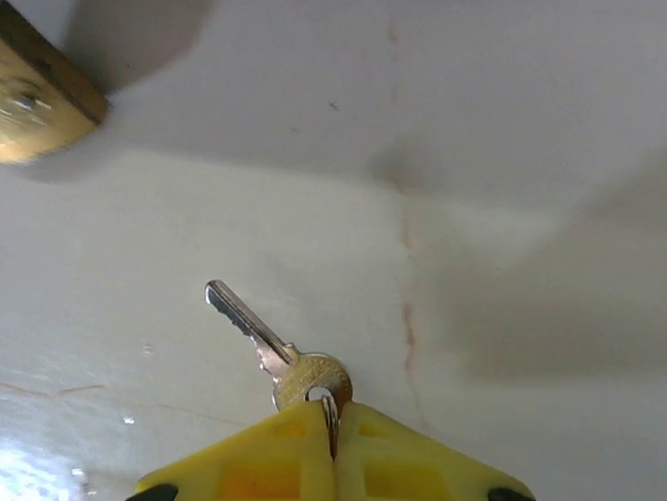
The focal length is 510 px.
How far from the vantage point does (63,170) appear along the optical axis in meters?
0.11

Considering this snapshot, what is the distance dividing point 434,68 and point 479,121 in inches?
0.46

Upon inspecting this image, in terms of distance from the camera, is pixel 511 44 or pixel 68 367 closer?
pixel 511 44

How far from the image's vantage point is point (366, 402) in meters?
0.10

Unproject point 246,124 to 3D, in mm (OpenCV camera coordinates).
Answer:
(-17, -24, 97)

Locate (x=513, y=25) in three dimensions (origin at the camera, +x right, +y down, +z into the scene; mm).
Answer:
(29, -36, 80)

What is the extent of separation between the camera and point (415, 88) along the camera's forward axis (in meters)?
0.09

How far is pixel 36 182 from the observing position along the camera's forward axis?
0.12m

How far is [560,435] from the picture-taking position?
0.09 meters

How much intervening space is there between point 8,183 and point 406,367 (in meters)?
0.10

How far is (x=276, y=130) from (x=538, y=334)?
6.0 cm

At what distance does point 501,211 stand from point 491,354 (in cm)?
2.6

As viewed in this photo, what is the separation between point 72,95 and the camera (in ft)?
0.31

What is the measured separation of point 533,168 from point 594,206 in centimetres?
1.1

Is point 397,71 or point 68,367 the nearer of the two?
point 397,71

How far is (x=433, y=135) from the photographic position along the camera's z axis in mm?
87

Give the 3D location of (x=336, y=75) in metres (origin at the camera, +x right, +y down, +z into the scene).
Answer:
(0.001, -0.031, 0.090)

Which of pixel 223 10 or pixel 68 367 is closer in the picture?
pixel 223 10

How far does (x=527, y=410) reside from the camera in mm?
93

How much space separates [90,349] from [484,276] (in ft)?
0.31

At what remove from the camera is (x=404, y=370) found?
99mm
